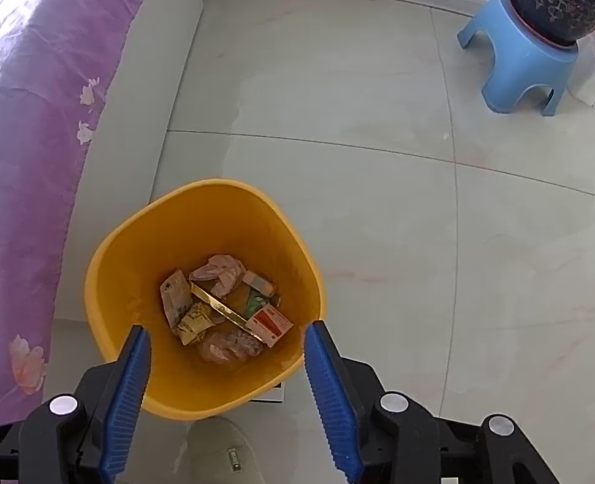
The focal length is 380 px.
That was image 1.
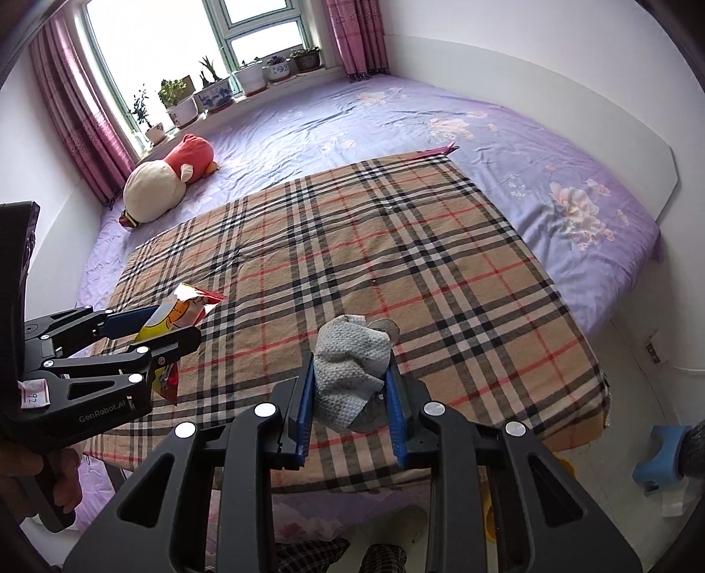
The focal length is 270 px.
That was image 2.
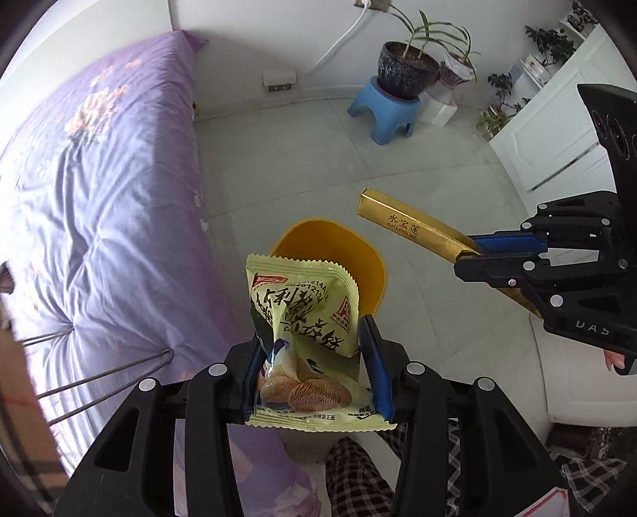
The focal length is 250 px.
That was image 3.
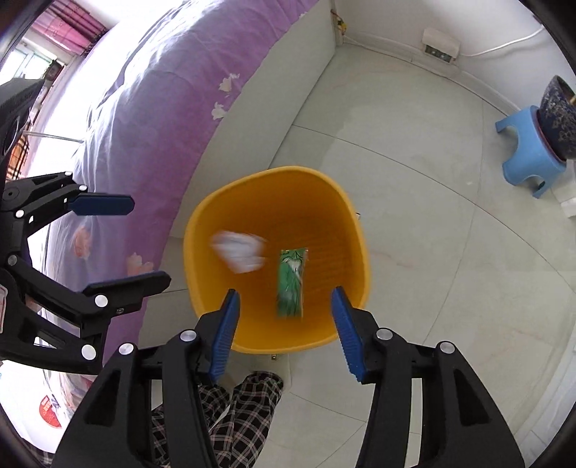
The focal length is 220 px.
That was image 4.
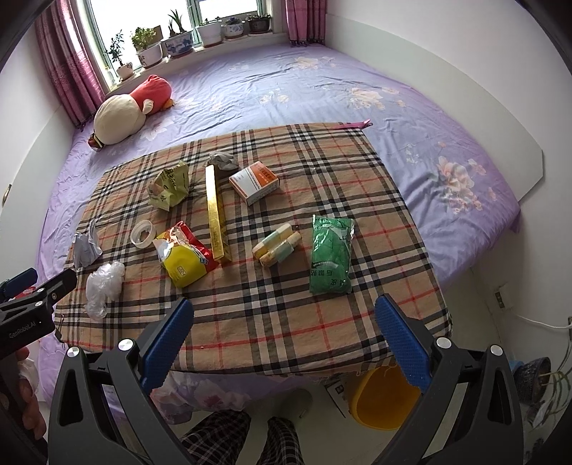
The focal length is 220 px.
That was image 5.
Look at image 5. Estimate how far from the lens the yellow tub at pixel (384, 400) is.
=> Looks like 55.2 cm.
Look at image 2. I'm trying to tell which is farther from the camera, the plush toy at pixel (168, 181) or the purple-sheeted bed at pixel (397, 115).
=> The purple-sheeted bed, I'd say.
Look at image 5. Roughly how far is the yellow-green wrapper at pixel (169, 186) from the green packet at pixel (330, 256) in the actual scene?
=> Estimated: 23.8 cm.
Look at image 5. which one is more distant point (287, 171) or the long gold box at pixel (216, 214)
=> Point (287, 171).
